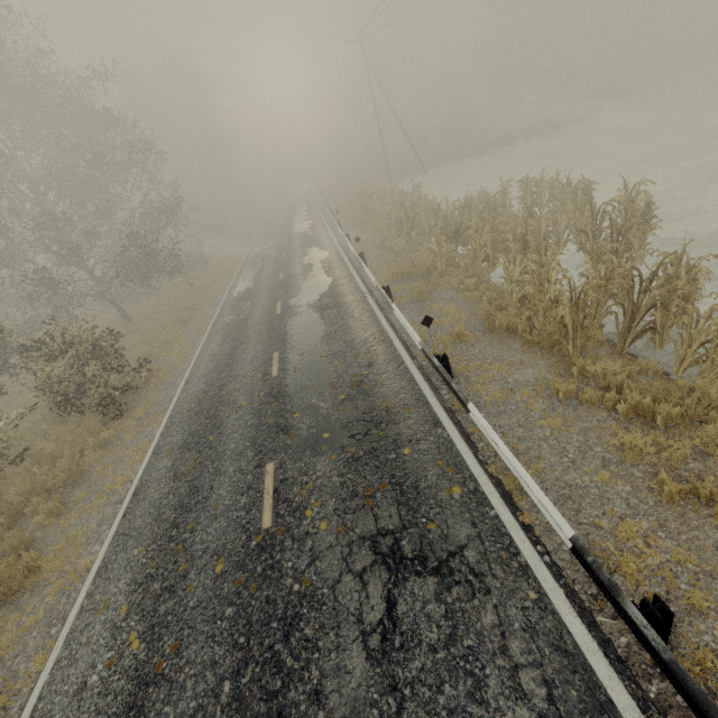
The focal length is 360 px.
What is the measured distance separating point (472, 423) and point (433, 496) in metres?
1.83

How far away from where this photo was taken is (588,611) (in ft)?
13.1

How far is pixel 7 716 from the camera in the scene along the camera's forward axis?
5.23 metres

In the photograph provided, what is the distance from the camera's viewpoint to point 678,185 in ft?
46.5

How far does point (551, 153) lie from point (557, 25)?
2917cm

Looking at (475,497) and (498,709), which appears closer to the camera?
(498,709)

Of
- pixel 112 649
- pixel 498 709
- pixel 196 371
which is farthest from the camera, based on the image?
pixel 196 371

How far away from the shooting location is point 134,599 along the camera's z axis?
5.88m

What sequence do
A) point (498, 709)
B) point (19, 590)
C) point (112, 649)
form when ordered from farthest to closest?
point (19, 590) > point (112, 649) > point (498, 709)

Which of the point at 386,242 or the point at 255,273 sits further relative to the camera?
the point at 255,273

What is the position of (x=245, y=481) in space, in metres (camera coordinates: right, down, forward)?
(-2.29, 2.48, 7.23)

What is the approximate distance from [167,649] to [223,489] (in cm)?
266

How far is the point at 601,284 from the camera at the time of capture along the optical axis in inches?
304

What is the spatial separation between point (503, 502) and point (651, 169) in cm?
1944

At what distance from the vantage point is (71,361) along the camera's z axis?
1157 cm

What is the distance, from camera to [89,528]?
8078mm

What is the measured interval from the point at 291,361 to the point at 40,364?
7900 mm

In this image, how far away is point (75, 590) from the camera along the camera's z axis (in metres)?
6.70

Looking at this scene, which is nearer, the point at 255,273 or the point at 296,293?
the point at 296,293
